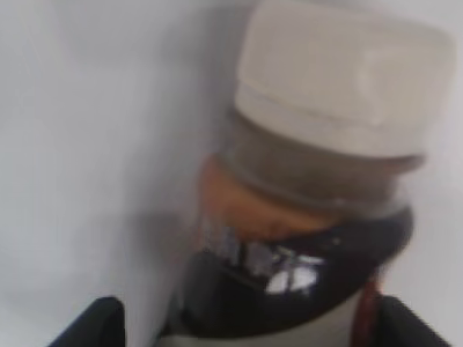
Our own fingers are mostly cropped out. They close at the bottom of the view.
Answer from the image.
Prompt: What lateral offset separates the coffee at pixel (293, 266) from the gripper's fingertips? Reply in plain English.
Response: 0.7 centimetres to the right, more or less.

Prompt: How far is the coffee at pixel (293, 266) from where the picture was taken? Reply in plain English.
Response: About 9.1 centimetres from the camera.

